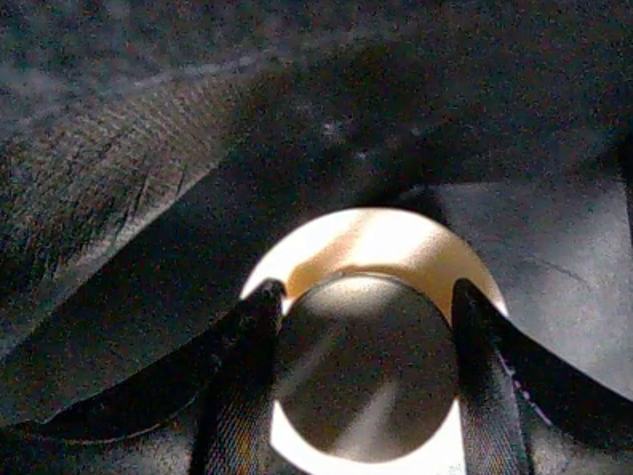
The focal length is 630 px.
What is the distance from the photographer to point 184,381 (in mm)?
86

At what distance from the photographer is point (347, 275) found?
0.126m

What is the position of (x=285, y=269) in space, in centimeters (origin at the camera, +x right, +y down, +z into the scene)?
(-0.7, 0.7, 14.4)

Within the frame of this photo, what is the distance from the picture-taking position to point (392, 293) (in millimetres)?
126

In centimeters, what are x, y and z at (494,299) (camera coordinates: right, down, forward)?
(4.4, 1.5, 15.3)

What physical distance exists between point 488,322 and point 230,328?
4.5 cm

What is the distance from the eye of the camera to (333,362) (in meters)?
0.095

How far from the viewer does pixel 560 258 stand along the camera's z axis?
262 millimetres

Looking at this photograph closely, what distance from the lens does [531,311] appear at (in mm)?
265

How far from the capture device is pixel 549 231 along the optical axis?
263mm

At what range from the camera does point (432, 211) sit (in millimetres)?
269

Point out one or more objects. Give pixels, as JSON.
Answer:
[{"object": "cream cap", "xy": [360, 387]}, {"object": "boxy black canvas bag", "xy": [112, 3]}]
